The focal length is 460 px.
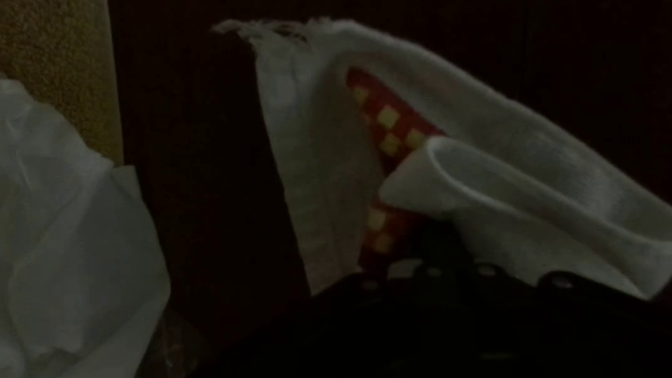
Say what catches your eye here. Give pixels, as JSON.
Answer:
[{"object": "dish towel", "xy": [433, 183]}]

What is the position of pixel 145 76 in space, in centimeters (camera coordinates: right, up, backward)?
(-7.9, 4.7, -19.6)

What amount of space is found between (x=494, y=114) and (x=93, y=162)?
0.15m

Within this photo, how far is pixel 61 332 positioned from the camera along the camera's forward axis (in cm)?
18.6

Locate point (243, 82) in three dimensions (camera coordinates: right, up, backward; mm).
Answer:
(-37, 43, -186)

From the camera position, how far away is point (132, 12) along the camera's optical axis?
0.623 feet

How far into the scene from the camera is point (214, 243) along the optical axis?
0.21m

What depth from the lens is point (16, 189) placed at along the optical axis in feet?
0.56

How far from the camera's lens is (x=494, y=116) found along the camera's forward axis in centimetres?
15.0

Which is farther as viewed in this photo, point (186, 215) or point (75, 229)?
point (186, 215)

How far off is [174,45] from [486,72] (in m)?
0.12

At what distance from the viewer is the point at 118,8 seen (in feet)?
0.63

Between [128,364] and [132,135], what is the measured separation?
3.80 inches

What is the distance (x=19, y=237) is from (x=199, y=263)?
0.225ft

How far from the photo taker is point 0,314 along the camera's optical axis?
18.4 centimetres

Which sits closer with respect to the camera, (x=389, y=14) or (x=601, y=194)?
(x=601, y=194)

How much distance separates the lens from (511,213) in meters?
0.14

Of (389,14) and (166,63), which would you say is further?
(166,63)
